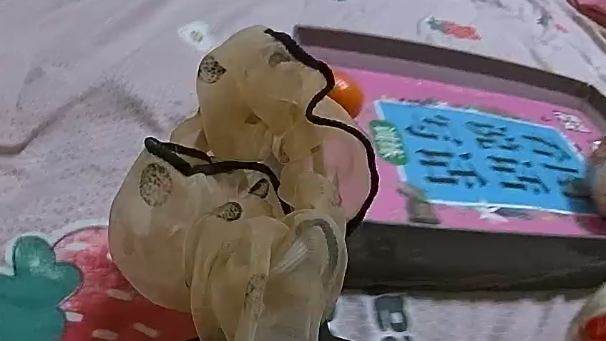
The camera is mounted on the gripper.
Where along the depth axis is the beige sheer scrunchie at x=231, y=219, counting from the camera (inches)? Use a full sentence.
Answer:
The estimated depth of the beige sheer scrunchie at x=231, y=219 from the camera is 3.6 in.
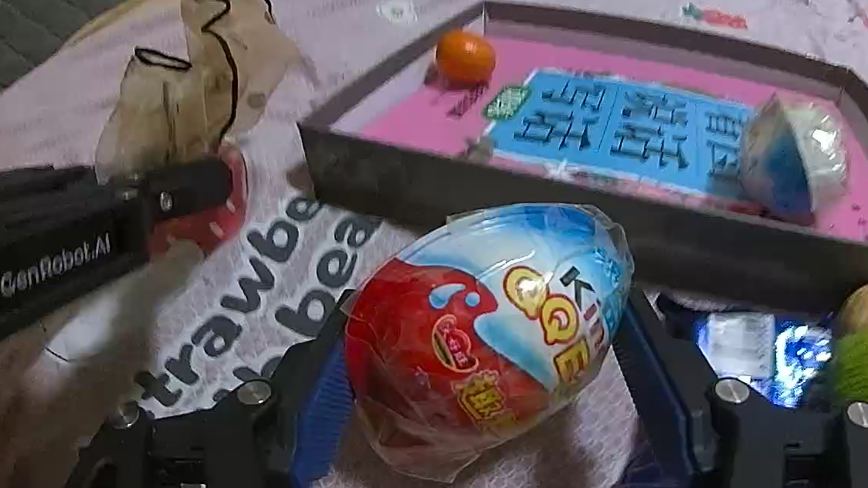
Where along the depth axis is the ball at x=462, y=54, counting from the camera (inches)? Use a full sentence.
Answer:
The estimated depth of the ball at x=462, y=54 from the camera is 11.1 in.
